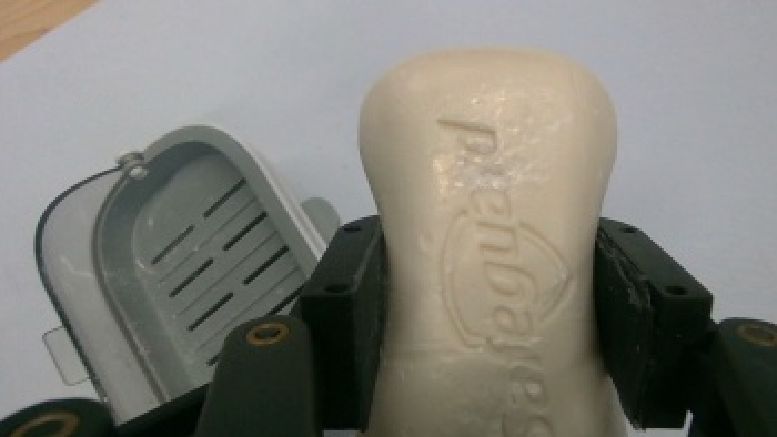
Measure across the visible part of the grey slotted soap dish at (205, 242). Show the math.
Physical span ≈ 8.1 cm
Opposite edges: (67, 330), (287, 193)
Apparent span = √((287 − 67)² + (330 − 193)²) = 259 px
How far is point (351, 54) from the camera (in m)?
0.238
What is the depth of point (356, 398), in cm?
8.0
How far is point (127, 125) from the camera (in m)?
0.232
